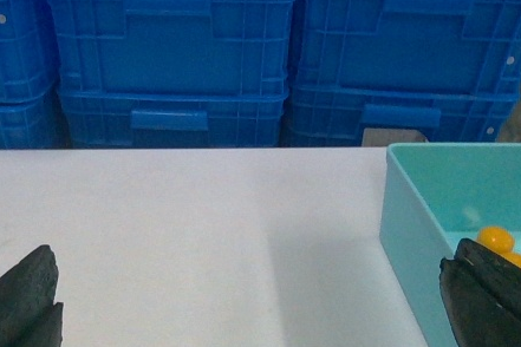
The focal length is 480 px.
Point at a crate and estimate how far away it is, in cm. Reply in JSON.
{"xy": [204, 32], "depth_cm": 59.4}
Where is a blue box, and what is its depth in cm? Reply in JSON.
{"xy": [414, 32], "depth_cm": 61.9}
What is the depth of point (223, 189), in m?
0.544
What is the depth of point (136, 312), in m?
0.395
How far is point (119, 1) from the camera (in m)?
0.575
